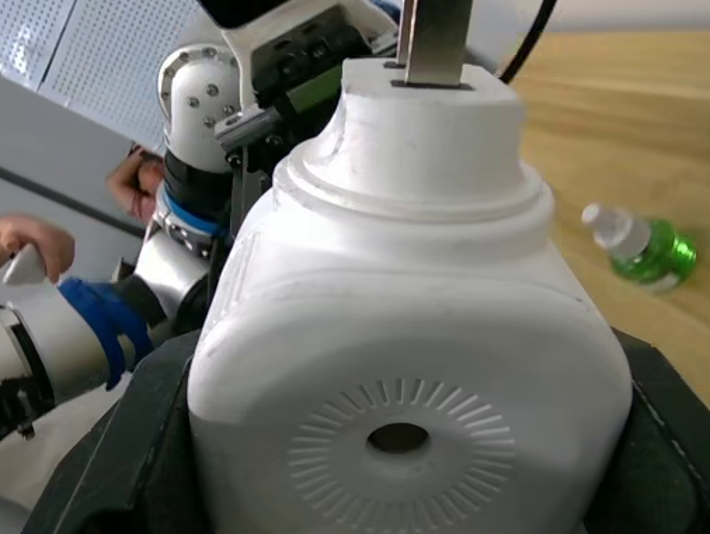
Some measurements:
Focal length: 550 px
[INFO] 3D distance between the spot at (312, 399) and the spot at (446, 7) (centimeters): 5.0
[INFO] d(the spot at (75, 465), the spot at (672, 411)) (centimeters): 7.1
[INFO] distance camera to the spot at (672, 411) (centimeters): 6.7
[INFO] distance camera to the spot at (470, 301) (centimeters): 6.1
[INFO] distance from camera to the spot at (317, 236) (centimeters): 6.7
